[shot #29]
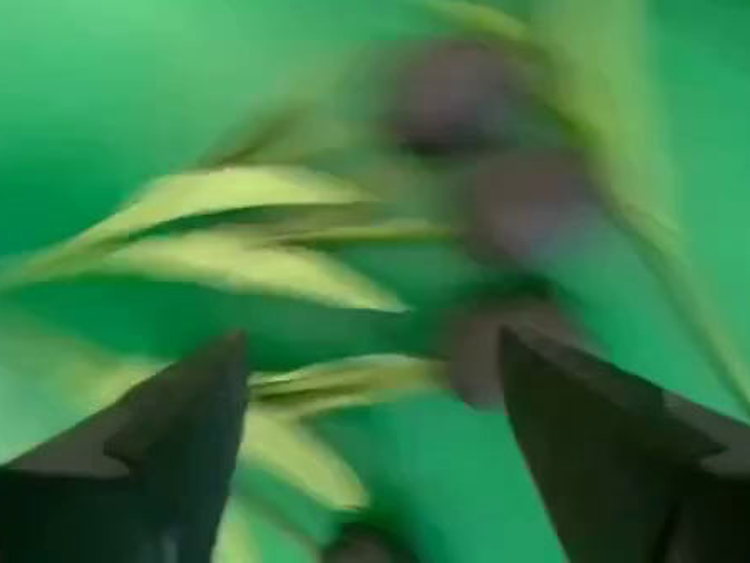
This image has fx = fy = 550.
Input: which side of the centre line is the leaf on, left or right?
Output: left
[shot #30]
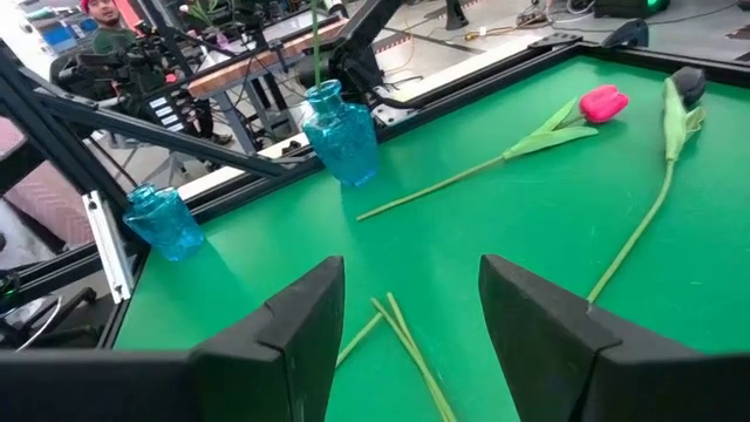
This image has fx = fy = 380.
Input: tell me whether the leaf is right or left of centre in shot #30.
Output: right
